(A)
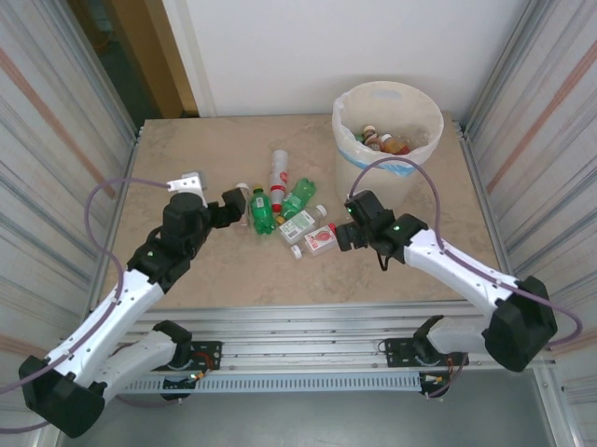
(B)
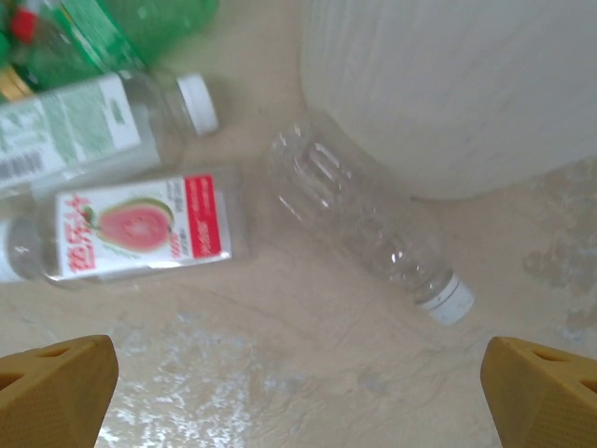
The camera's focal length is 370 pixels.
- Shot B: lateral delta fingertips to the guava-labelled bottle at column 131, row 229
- Left: 10.0 cm
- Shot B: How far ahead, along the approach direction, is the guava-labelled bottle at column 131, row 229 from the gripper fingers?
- ~12.2 cm
